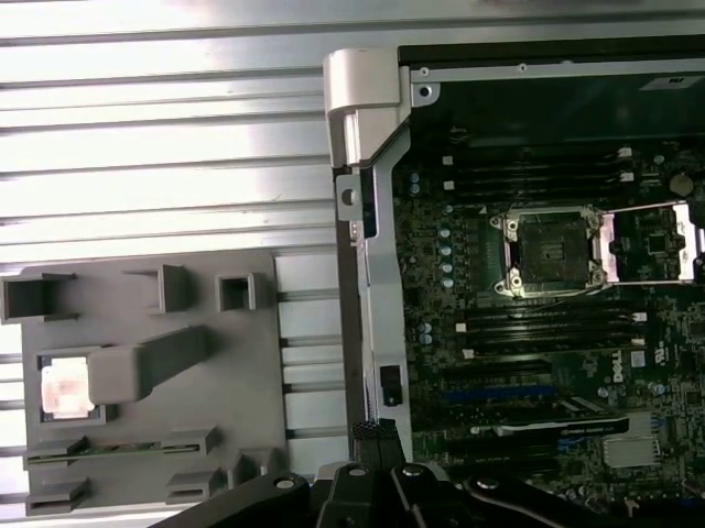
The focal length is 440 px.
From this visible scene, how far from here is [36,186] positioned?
381mm

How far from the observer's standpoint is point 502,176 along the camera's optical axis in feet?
1.201

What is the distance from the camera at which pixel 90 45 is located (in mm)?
386

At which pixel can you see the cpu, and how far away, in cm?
[68, 388], 35.4 cm

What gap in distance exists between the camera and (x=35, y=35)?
38.6 centimetres

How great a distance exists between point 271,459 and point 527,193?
1.010ft

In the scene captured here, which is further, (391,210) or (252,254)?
(252,254)

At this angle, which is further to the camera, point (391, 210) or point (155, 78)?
point (155, 78)

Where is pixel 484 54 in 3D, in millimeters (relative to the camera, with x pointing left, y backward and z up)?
(-67, -217, 107)

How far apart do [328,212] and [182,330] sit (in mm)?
155

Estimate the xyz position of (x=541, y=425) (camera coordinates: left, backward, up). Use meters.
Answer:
(-0.128, -0.292, -0.106)

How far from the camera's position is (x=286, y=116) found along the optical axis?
38.6 centimetres

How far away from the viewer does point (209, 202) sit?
15.08 inches

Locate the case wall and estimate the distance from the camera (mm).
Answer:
(364, 264), 234 mm

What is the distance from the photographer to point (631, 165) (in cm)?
35.5

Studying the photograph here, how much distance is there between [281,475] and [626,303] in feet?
1.175

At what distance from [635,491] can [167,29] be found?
569 mm

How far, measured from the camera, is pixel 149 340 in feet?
0.897
